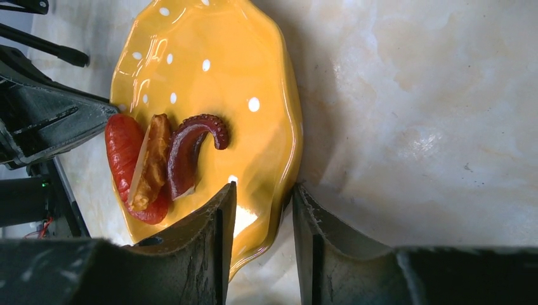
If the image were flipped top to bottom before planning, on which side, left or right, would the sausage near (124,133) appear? left
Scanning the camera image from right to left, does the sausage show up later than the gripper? yes
